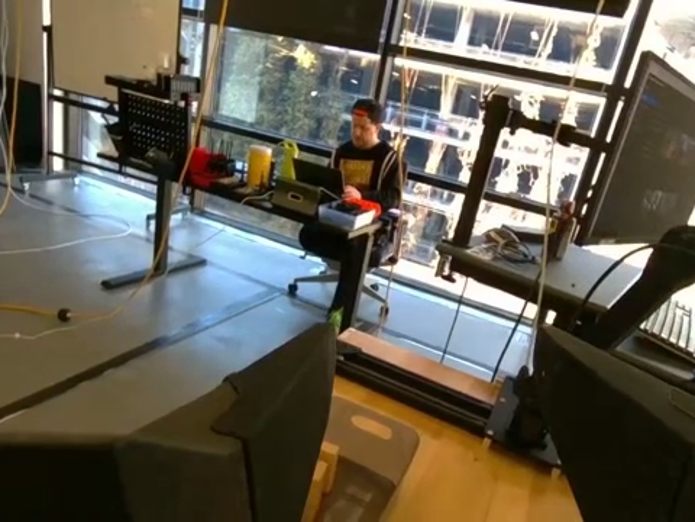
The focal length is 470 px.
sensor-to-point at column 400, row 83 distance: 11.4 ft
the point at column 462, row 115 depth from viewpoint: 11.0 ft
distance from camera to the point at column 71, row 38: 12.9 ft
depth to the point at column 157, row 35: 12.0 ft
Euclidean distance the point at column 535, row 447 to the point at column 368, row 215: 5.8 ft
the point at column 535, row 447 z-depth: 2.3 ft
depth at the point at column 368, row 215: 7.8 ft
